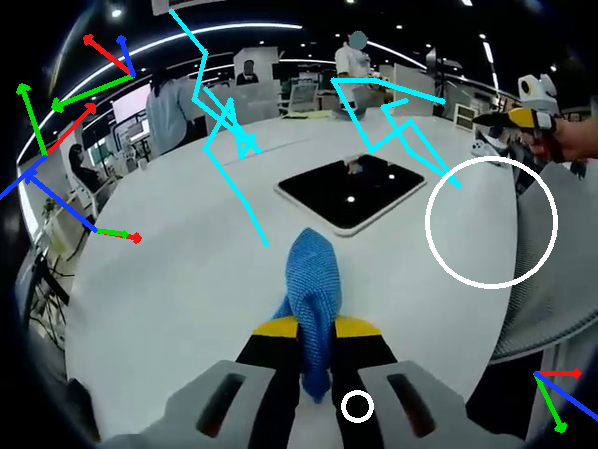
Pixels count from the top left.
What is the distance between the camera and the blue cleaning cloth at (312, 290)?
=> About 0.11 m.
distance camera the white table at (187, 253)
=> That's 0.22 m.
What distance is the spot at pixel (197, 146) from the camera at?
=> About 0.70 m from the camera.
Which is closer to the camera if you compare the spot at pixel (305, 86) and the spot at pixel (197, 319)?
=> The spot at pixel (197, 319) is nearer the lens.
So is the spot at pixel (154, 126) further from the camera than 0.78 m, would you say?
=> yes
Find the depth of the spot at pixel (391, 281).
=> It's roughly 0.17 m from the lens.
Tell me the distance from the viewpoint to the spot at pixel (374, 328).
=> Depth: 0.09 m.
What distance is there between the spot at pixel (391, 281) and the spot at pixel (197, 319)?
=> I get 0.19 m.
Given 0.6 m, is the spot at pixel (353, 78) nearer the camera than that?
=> no
